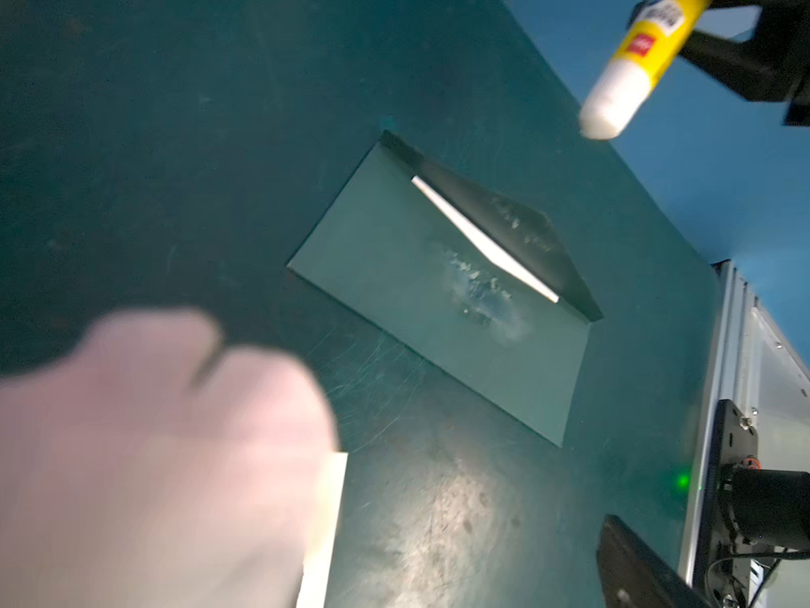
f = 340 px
Right now, the yellow glue stick at column 664, row 22 is 221 millimeters from the gripper tips.
